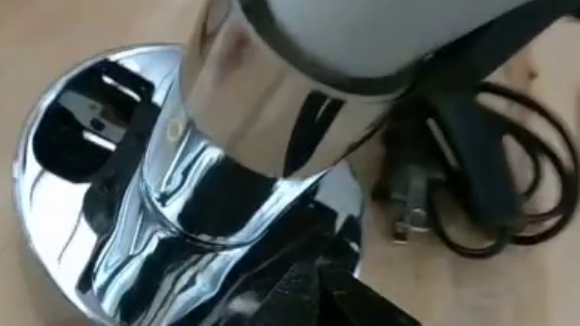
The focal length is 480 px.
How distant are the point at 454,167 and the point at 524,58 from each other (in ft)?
0.43

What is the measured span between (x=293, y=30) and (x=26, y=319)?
99 mm

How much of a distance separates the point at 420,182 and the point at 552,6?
11.1cm

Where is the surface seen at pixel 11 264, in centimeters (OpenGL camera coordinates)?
(-7.6, -2.8, -12.4)

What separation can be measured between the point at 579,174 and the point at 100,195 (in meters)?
0.20

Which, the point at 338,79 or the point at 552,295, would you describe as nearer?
the point at 338,79

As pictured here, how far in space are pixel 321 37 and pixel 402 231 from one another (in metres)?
0.11

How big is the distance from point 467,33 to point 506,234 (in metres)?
0.12

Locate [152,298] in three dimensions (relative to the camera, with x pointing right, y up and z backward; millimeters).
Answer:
(-33, -33, -112)

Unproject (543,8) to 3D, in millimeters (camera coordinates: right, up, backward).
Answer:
(35, 21, -71)

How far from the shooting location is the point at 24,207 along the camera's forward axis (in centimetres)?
11.6

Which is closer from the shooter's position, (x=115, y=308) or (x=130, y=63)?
(x=115, y=308)

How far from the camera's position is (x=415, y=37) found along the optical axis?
0.07m

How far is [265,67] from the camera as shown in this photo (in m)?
0.08

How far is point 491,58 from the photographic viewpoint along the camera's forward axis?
7.7 centimetres

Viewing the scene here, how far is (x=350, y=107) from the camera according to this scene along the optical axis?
0.284 feet

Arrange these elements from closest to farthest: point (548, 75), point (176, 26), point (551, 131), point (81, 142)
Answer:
point (81, 142)
point (176, 26)
point (551, 131)
point (548, 75)

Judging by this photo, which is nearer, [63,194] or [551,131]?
[63,194]

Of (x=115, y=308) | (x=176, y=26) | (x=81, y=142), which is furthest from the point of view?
(x=176, y=26)

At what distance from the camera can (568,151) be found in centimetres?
22.6

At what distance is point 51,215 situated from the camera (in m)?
0.12

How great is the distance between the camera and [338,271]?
0.10m

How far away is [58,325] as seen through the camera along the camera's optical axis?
11.8cm
